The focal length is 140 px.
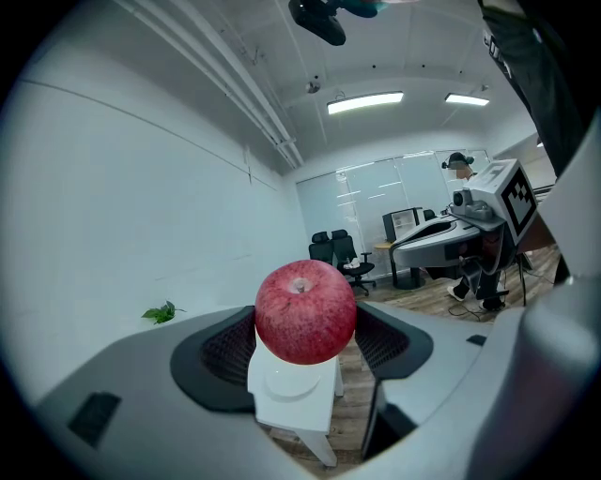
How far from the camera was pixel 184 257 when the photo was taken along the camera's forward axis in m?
0.786

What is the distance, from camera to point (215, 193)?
3.750 ft

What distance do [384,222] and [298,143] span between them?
241.3 cm

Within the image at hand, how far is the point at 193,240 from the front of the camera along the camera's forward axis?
878mm

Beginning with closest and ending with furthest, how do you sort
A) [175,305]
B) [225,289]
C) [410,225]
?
1. [175,305]
2. [225,289]
3. [410,225]

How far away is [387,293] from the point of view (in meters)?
1.902

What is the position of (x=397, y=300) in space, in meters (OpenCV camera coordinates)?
(1.322, 0.841, 1.644)

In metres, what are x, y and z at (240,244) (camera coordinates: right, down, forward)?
(-0.612, 0.047, 1.363)

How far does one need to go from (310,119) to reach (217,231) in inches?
111.18

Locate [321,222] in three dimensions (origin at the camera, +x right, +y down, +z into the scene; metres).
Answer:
(0.398, -0.337, 2.776)

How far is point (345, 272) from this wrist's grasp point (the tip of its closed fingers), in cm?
232.4

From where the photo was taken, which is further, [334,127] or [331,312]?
[334,127]

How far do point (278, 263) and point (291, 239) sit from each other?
2.454 ft

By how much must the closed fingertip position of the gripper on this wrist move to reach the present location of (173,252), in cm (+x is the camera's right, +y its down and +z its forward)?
(-81.8, 2.9, 60.4)

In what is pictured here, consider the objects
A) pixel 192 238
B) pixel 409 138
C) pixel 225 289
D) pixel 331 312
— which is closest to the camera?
pixel 331 312

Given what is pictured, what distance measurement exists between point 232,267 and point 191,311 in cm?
52.4

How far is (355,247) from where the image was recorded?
8.690 feet

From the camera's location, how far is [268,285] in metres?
0.085

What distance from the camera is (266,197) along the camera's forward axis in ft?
6.709

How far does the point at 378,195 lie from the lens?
2.453 m

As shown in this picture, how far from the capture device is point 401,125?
7.153 feet

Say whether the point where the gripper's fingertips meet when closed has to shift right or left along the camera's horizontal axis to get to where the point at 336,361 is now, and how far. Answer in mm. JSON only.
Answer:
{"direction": "right", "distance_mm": 100}

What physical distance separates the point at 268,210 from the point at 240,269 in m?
1.031

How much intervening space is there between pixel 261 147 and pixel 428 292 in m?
3.482

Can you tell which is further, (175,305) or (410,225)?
(410,225)

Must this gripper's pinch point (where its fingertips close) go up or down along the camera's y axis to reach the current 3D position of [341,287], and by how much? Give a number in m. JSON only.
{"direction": "up", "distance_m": 0.024}
